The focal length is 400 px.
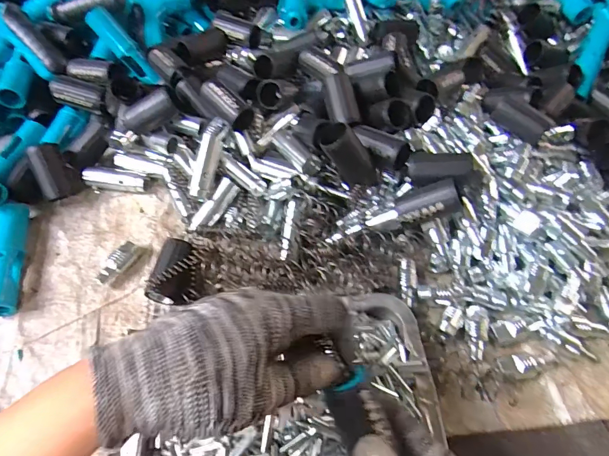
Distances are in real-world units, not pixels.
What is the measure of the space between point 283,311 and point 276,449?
0.163 metres

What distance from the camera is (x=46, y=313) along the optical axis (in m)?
0.400

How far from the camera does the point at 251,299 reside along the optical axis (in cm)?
21.9

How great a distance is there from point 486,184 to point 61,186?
47.6 cm

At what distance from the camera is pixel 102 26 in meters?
0.515

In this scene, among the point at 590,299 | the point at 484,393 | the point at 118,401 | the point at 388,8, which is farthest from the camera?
the point at 388,8

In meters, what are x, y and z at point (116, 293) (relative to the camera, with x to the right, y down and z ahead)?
(-0.197, 0.069, 0.414)

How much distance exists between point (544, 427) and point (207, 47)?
58.5 centimetres

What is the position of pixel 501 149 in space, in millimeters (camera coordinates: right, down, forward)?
(233, -93, 468)

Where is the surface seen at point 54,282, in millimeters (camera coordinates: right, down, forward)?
(-263, 58, 417)

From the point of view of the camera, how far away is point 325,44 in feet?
1.954

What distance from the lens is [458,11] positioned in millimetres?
579

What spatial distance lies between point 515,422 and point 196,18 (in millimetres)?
681

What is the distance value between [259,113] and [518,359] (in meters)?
0.379

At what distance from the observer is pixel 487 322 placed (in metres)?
0.390

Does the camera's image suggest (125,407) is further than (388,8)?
No

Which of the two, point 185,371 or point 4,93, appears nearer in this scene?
point 185,371

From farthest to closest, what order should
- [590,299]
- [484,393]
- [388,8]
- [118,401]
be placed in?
[388,8]
[590,299]
[484,393]
[118,401]

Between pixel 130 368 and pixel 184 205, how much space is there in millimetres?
283

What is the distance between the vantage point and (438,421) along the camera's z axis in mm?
335

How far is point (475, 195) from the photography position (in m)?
0.423

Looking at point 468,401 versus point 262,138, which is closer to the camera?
point 468,401

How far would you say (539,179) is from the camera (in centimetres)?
45.6
